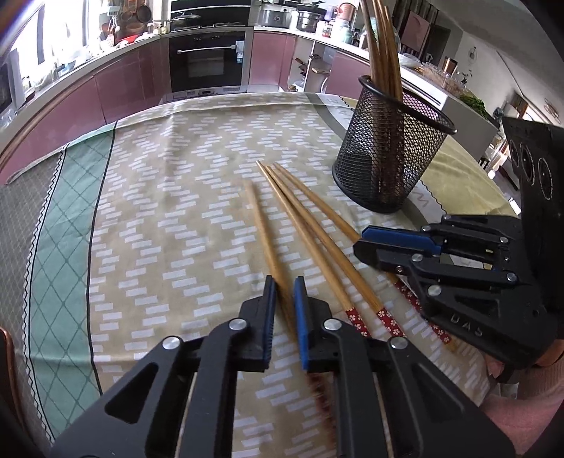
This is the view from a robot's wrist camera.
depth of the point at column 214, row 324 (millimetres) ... 110
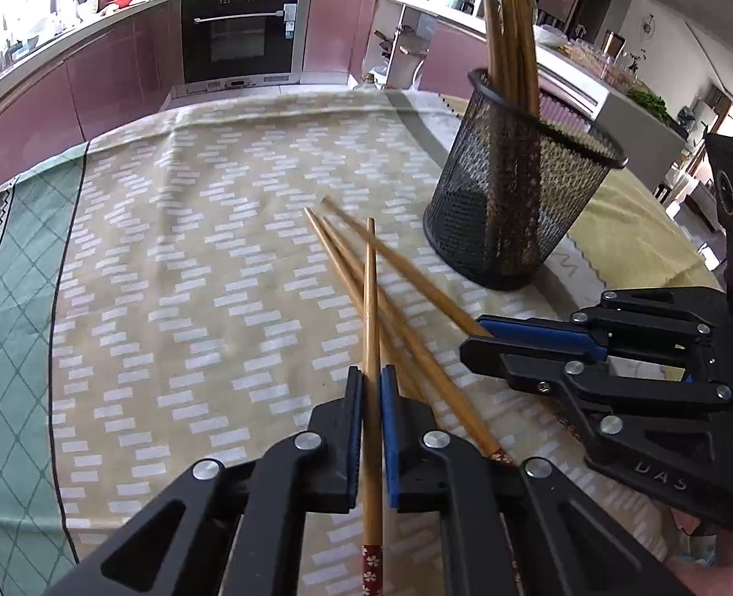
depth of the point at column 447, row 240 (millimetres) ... 177
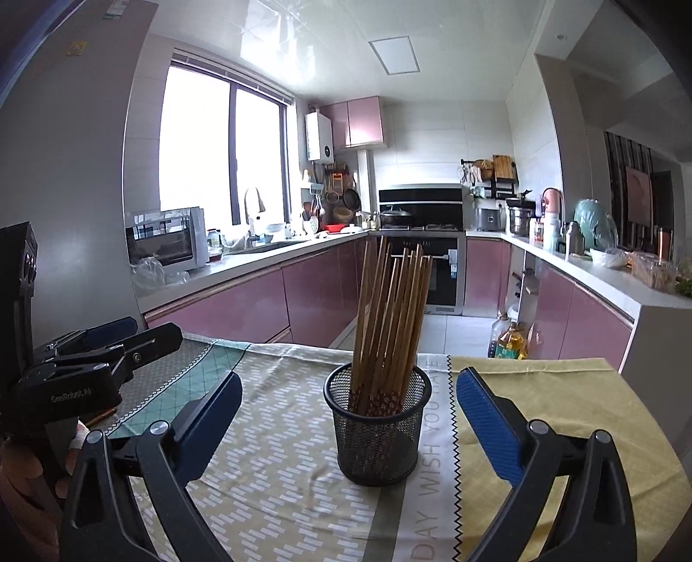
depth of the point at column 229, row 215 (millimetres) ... 1721
